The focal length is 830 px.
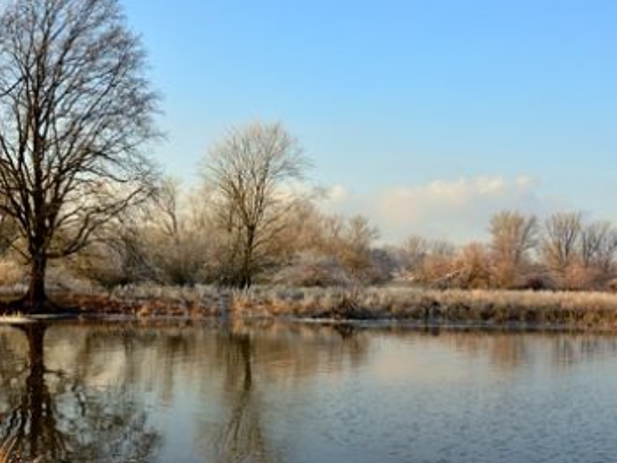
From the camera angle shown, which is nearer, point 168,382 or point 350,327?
point 168,382

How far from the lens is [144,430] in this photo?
10.8 meters

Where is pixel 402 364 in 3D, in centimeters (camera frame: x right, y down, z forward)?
(210, 302, 1888)

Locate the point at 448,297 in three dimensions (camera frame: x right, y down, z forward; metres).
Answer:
(5.89, 2.84, 35.83)

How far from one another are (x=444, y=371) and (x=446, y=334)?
35.6ft

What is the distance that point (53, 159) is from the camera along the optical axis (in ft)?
97.8

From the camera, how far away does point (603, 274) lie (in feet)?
240

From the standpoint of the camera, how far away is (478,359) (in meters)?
20.5

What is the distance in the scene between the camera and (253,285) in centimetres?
4298

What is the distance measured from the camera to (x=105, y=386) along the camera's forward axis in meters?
14.5

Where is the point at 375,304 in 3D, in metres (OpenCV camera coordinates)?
(2.82, 3.12, 35.43)

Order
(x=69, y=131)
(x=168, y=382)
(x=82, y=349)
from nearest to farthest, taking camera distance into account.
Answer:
1. (x=168, y=382)
2. (x=82, y=349)
3. (x=69, y=131)

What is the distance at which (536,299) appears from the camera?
36.5 metres

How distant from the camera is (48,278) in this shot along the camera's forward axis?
3546cm

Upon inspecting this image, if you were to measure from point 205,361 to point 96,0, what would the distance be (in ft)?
55.1

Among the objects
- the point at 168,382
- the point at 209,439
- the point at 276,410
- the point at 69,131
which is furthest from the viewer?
the point at 69,131

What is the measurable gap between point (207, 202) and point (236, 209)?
3.43 m

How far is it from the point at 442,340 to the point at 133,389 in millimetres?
14125

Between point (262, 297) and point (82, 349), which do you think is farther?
point (262, 297)

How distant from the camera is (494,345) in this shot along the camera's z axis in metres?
24.9

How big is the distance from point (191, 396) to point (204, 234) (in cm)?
3109

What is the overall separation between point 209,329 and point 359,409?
15505 millimetres
